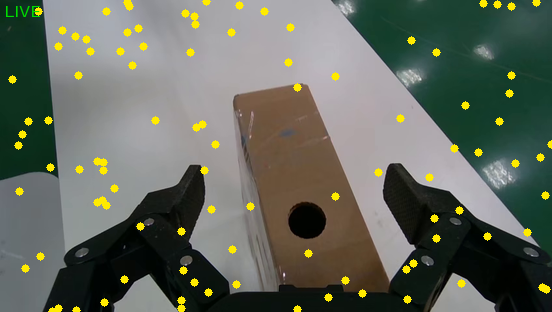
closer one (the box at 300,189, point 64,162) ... box at 300,189
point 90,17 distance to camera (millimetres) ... 543
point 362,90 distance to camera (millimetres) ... 501
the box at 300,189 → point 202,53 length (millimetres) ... 440
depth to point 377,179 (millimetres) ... 423
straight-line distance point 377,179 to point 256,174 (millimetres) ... 308
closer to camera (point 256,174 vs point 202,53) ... point 256,174
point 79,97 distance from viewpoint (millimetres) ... 454
